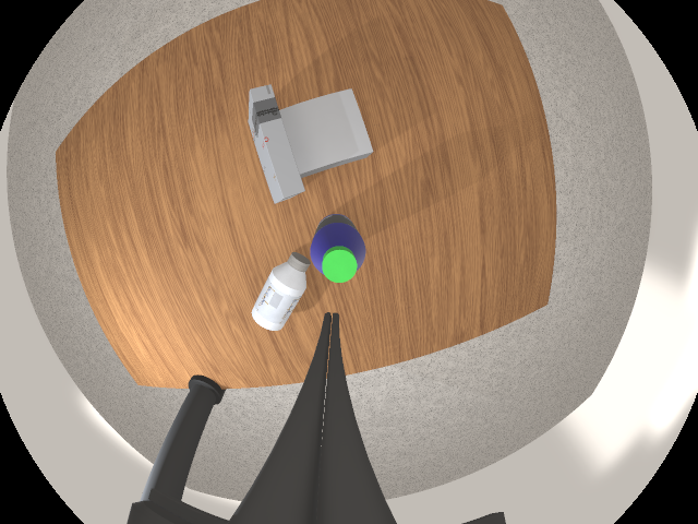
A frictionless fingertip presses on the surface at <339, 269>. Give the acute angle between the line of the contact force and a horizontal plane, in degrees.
90°

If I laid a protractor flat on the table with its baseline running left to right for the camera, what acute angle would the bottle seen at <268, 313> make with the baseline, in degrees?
57°

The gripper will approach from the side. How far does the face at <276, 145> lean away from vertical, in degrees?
69°

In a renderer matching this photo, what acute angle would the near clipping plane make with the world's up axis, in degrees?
71°

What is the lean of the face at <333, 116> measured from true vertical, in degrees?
90°

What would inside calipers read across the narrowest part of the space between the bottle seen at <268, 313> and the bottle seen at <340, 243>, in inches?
0.9 in

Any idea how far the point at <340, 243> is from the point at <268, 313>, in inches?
6.7 in

